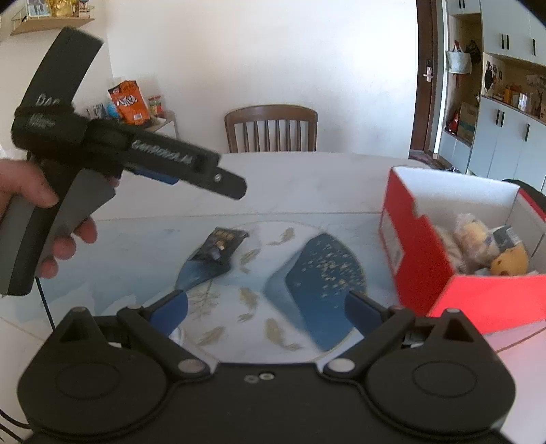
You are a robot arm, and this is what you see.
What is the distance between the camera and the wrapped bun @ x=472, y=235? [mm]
approximately 259 millimetres
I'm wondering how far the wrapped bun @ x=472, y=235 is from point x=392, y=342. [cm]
approximately 30.6 centimetres
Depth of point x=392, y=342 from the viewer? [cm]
approximately 6.6 centimetres
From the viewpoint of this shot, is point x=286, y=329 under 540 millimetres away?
yep
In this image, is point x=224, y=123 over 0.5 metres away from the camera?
yep
